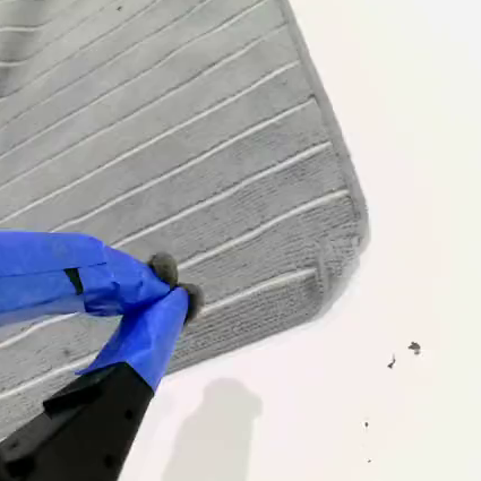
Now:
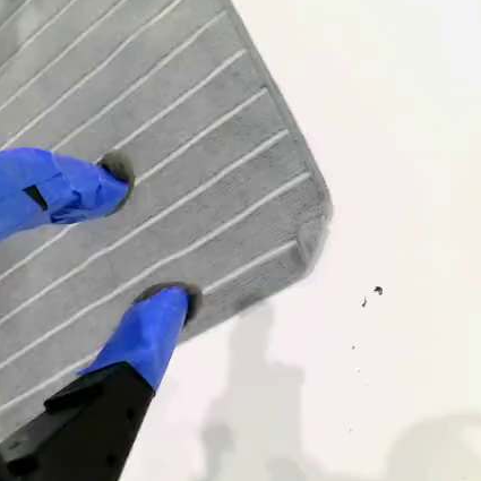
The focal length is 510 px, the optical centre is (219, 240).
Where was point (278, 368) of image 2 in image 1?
[257, 434]
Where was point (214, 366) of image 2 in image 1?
[173, 417]
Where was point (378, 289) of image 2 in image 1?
[414, 346]
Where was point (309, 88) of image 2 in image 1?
[364, 102]
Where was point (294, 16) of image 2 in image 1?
[360, 33]
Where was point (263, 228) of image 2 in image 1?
[276, 249]
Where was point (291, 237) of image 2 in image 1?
[309, 262]
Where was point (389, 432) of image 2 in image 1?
out of view
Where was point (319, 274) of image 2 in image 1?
[337, 314]
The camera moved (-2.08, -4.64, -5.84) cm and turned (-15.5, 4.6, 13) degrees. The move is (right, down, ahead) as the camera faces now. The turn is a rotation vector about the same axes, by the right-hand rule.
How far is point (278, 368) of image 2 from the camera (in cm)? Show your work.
In image 1: (257, 434)
Lens distortion: small
Without the rotation = (257, 434) rotated by (15.5, -4.6, -13) degrees = (240, 280)
Parallax in y = 280 − 368 = -88 px
Pixels from centre = 280 − 240 = 40 px
Depth = (focal length × move down − pixels from centre × move ahead) / parallax = (510 × (-4.64) − 40 × (-5.84)) / (-88) = (-2366.4 − (-233.6)) / (-88) = -2132.8 / (-88) = 24.2 cm
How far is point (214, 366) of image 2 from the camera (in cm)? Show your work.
In image 1: (173, 417)
Lens distortion: small
Without the rotation = (173, 417) rotated by (15.5, -4.6, -13) degrees = (159, 284)
Parallax in y = 284 − 366 = -82 px
Pixels from centre = 284 − 240 = 44 px
Depth = (focal length × move down − pixels from centre × move ahead) / parallax = (510 × (-4.64) − 44 × (-5.84)) / (-82) = (-2366.4 − (-256.96)) / (-82) = -2109.44 / (-82) = 25.7 cm
